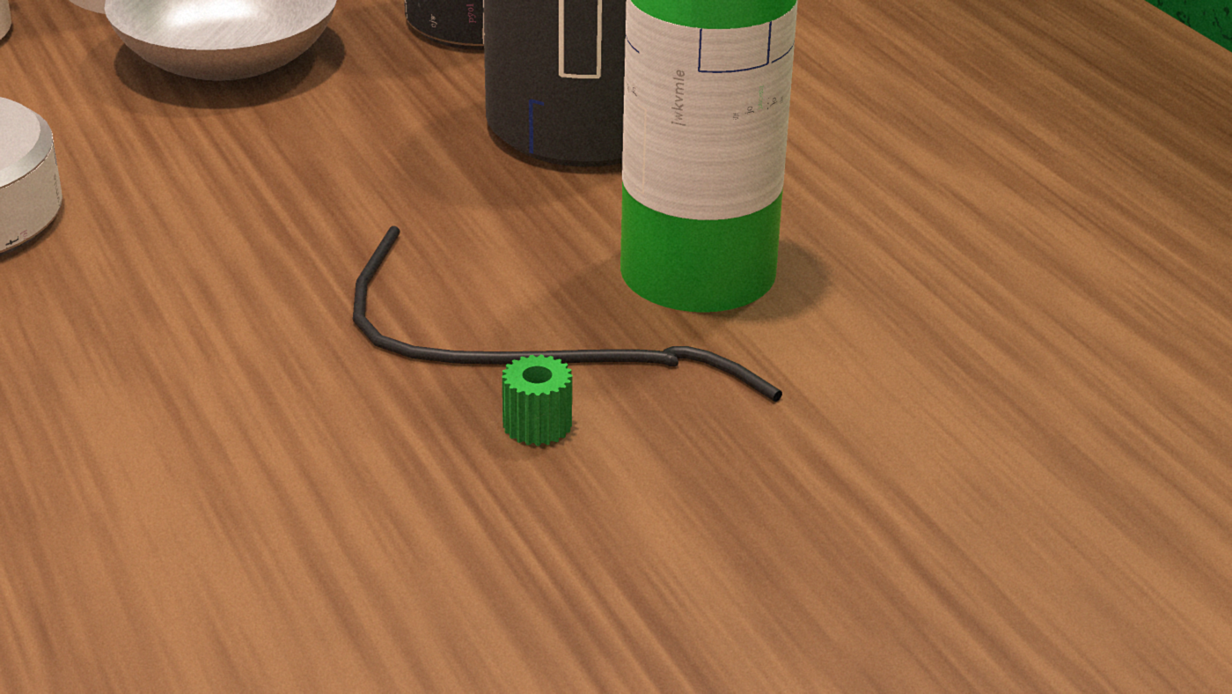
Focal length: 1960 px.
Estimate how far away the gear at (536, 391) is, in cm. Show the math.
Actual size ≈ 3.0 cm
Edges: (536, 357), (536, 445)
Size in pixels = 445 − 357 = 88 px
Distance = focal length × actual size ÷ size in pixels = 1960 × 3.0 ÷ 88 = 66.8 cm
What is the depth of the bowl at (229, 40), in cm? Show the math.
Actual size ≈ 8.3 cm
Edges: (122, 40), (315, 40)
Size in pixels = 315 − 122 = 193 px
Distance = focal length × actual size ÷ size in pixels = 1960 × 8.3 ÷ 193 = 84.3 cm
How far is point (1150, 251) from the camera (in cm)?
77.0
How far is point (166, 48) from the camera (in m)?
0.839
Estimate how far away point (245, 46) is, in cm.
83.9
